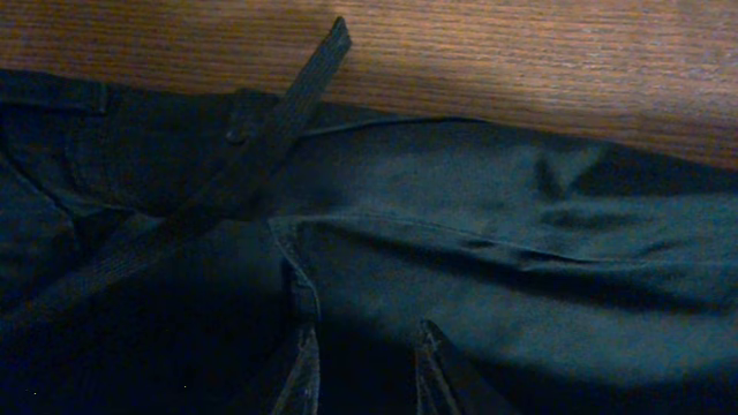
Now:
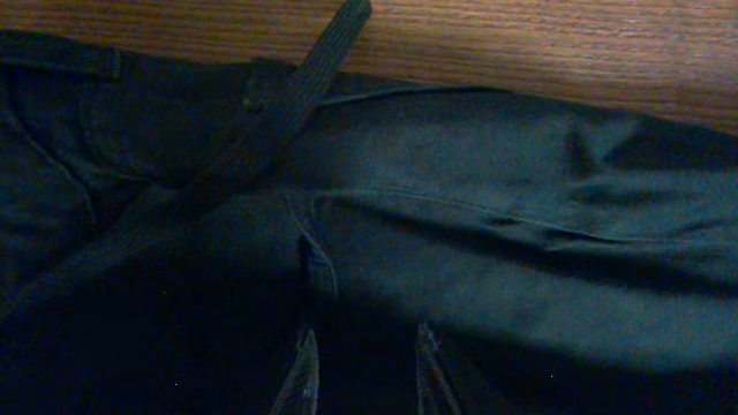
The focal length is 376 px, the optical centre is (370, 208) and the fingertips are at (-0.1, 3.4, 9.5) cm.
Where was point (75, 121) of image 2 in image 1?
[61, 154]
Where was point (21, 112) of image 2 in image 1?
[6, 146]
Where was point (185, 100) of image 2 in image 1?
[170, 133]
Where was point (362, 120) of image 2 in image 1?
[342, 150]
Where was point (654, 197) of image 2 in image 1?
[618, 220]
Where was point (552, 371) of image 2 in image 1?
[533, 387]
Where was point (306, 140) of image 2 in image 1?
[288, 170]
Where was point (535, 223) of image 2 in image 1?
[509, 244]
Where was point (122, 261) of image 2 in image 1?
[109, 286]
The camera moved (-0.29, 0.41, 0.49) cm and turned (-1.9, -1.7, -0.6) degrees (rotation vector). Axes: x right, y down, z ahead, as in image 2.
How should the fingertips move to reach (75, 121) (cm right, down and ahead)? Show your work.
In image 1: (61, 154)
Lens distortion: small
With the camera's turn undone = (61, 154) rotated by (1.9, 1.7, 0.6) degrees = (78, 140)
Disparity in y = 140 − 121 = 19 px
Pixels from centre = 140 − 208 = -68 px
Depth = (focal length × move down − pixels from centre × move ahead) / disparity = (376 × 0.41 − (-68) × 0.49) / 19 = (154.16 − (-33.32)) / 19 = 187.48 / 19 = 9.9 cm
Right of the camera = (x − centre x) × depth / focal length = (75 − 370) × 9.9 / 376 = -7.8 cm
Down from the camera = (y − centre y) × depth / focal length = (121 − 208) × 9.9 / 376 = -2.3 cm
Offset = (right, down, depth) − fingertips = (-7.8, -2.3, 9.9) − (-0.1, 3.4, 9.5) = (-7.7, -5.7, 0.4) cm
Would closing now pinch that exact spot? no
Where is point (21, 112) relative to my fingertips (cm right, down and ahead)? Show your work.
In image 1: (6, 146)
Lens distortion: small
With the camera's turn undone = (6, 146) rotated by (1.9, 1.7, 0.6) degrees = (26, 131)
Disparity in y = 131 − 112 = 19 px
Pixels from centre = 131 − 208 = -77 px
Depth = (focal length × move down − pixels from centre × move ahead) / disparity = (376 × 0.41 − (-77) × 0.49) / 19 = (154.16 − (-37.73)) / 19 = 191.89 / 19 = 10.1 cm
Right of the camera = (x − centre x) × depth / focal length = (21 − 370) × 10.1 / 376 = -9.4 cm
Down from the camera = (y − centre y) × depth / focal length = (112 − 208) × 10.1 / 376 = -2.6 cm
Offset = (right, down, depth) − fingertips = (-9.4, -2.6, 10.1) − (-0.1, 3.4, 9.5) = (-9.3, -6.0, 0.6) cm
Would closing now pinch that exact spot? no
